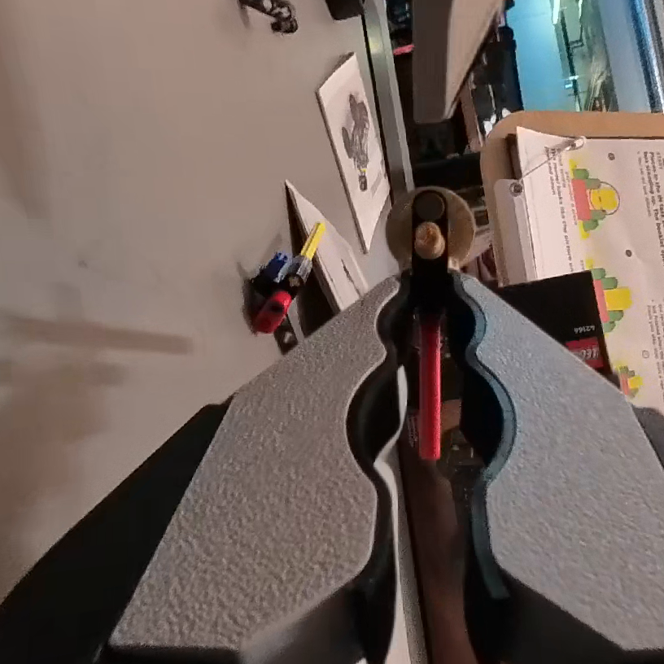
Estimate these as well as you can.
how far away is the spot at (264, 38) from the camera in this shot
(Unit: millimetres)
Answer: 309 mm.
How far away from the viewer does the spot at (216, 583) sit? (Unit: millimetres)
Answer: 72 mm.
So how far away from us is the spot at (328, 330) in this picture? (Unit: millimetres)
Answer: 113 mm.
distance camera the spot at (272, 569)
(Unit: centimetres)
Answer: 7.3 cm.
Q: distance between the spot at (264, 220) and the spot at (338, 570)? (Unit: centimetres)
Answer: 20.9 cm.
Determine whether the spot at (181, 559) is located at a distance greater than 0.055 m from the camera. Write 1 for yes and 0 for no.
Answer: 1
